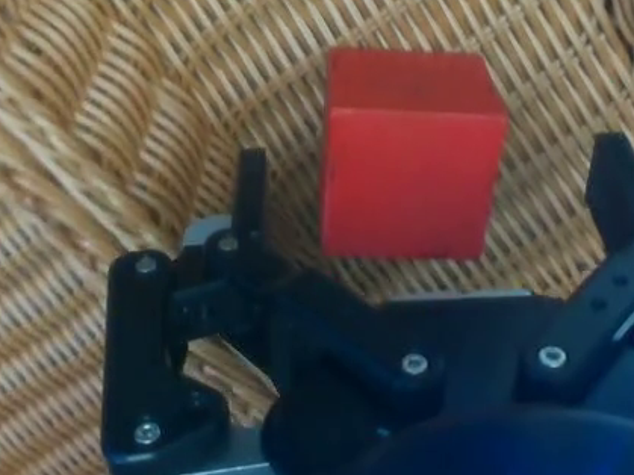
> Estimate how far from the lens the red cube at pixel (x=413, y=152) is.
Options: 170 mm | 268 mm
268 mm
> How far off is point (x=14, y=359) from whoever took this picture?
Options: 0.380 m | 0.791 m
0.380 m
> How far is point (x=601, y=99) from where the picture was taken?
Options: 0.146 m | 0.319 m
0.319 m
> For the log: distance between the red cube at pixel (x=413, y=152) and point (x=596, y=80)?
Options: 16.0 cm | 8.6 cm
8.6 cm
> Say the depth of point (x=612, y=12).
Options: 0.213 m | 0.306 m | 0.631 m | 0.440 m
0.306 m
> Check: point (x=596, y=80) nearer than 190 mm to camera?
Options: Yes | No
No
